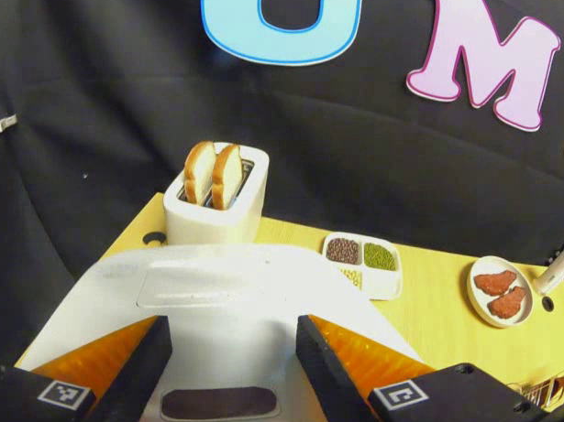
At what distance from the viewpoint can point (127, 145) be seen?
572 mm

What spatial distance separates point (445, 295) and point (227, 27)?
0.703 meters

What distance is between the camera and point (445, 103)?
46.2cm

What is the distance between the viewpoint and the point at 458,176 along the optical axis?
21.56 inches

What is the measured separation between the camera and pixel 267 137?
1.810 ft

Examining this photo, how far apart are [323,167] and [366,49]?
0.275 meters

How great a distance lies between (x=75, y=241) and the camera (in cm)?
71.1

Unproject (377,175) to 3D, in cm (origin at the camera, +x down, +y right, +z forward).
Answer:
(-8.1, 20.1, 58.6)

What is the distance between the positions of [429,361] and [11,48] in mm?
1095

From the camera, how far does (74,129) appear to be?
52.3 cm

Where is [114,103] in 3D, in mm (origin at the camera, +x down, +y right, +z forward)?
(-253, -338, 494)

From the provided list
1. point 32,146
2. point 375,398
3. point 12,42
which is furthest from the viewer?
point 32,146

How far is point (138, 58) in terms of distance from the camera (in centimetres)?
43.0

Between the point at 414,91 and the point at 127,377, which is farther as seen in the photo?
the point at 414,91

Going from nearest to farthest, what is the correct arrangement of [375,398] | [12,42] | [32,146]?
[375,398], [12,42], [32,146]

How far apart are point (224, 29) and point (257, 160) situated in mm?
274

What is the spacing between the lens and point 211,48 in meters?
0.432

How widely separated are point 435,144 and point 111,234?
34.49 inches

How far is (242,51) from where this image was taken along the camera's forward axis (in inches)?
17.02

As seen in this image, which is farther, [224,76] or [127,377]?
[224,76]

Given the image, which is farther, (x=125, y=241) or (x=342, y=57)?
(x=125, y=241)

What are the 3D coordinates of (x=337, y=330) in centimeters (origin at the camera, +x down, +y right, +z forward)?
(7.0, 3.1, 13.9)

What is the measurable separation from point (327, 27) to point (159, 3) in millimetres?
303
